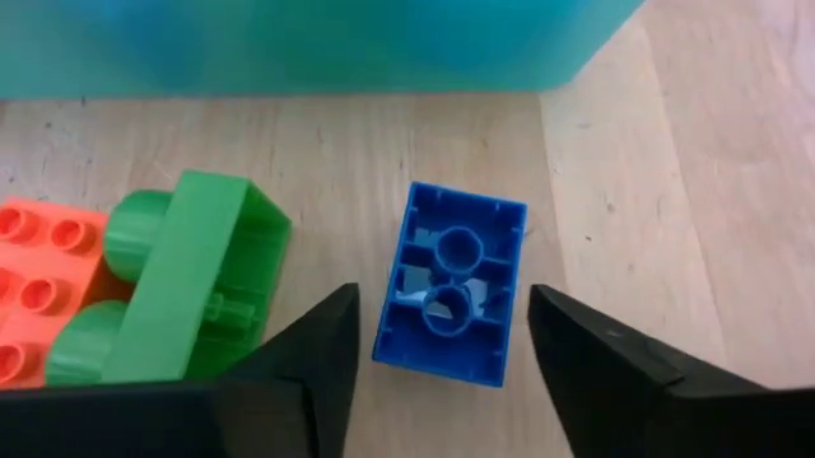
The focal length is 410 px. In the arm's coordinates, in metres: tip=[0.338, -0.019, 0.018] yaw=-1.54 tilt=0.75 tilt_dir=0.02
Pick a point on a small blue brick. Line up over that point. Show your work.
Small blue brick: pixel (453, 283)
Going straight down, the gripper lands at: (450, 304)
Error right in the picture ≈ 0.000 m
Error up in the picture ≈ 0.003 m
Picture right, in the arm's axes = (cos(yaw), sin(yaw)) = (cos(-1.54), sin(-1.54)) = (0.031, -1.000)
Picture up, in the arm's axes = (-sin(yaw), cos(yaw)) = (1.000, 0.031)
Move = error right × picture right + error up × picture up = 0.000 × (0.031, -1.000) + 0.003 × (1.000, 0.031) = (0.003, 0.000) m
Target = tip + move = (0.338, -0.019) + (0.003, 0.000) = (0.341, -0.019) m
Distance to move = √(0.003² + 0.000²) = 0.003 m
Lined up already (within 0.02 m)? 0.003 < 0.02, so yes
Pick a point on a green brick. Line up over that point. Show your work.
Green brick: pixel (191, 280)
Going straight down, the gripper lands at: (450, 304)
Error right in the picture ≈ -0.061 m
Error up in the picture ≈ 0.001 m
Picture right, in the arm's axes = (cos(yaw), sin(yaw)) = (cos(-1.54), sin(-1.54)) = (0.031, -1.000)
Picture up, in the arm's axes = (-sin(yaw), cos(yaw)) = (1.000, 0.031)
Move = error right × picture right + error up × picture up = -0.061 × (0.031, -1.000) + 0.001 × (1.000, 0.031) = (-0.001, 0.061) m
Target = tip + move = (0.338, -0.019) + (-0.001, 0.061) = (0.337, 0.042) m
Distance to move = √((-0.001)² + 0.061²) = 0.061 m
Lined up already (within 0.02 m)? 0.061 ≥ 0.02, so no
